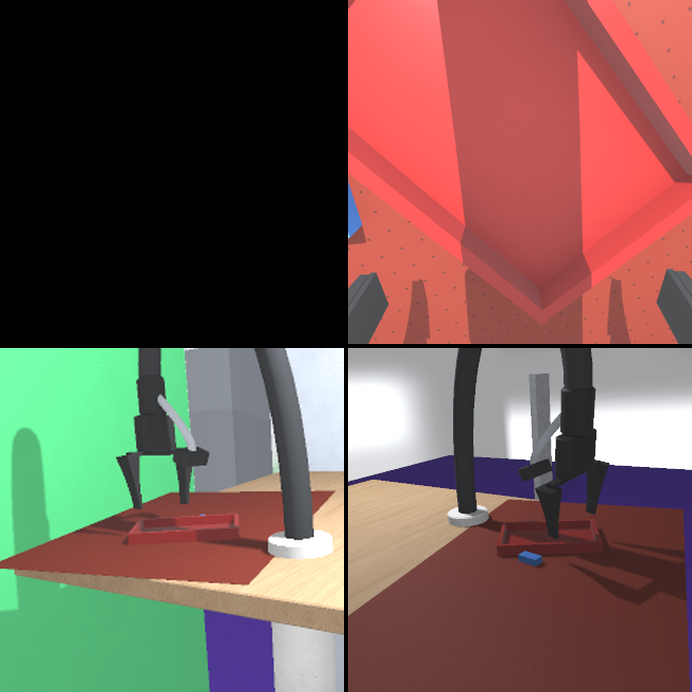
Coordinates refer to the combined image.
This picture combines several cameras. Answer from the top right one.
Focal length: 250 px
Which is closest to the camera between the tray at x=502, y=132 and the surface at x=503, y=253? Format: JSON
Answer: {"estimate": "tray at x=502, y=132"}
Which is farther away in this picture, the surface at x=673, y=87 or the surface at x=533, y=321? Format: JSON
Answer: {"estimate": "surface at x=533, y=321"}
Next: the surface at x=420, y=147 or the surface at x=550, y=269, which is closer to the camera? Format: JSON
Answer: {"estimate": "surface at x=420, y=147"}
